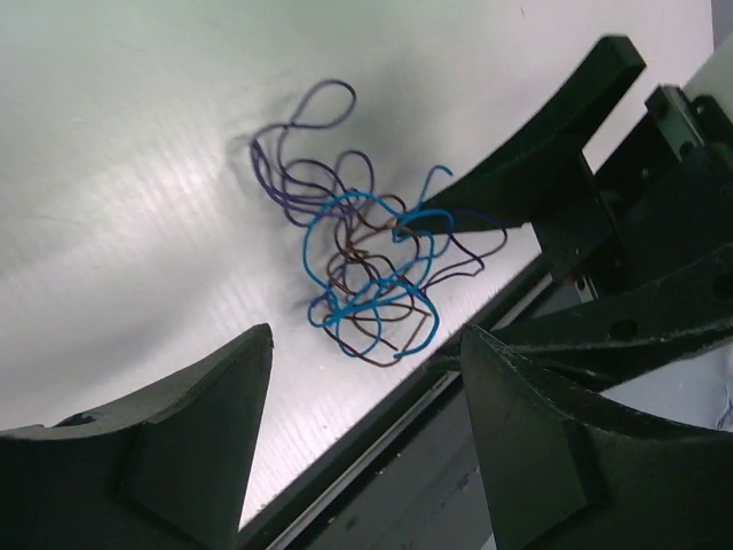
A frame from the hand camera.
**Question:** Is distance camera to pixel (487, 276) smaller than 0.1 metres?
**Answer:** No

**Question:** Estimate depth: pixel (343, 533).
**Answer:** 0.258 metres

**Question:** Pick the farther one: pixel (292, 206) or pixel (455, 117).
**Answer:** Pixel (455, 117)

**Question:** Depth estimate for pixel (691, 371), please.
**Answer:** 0.588 metres

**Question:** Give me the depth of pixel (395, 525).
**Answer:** 0.282 metres

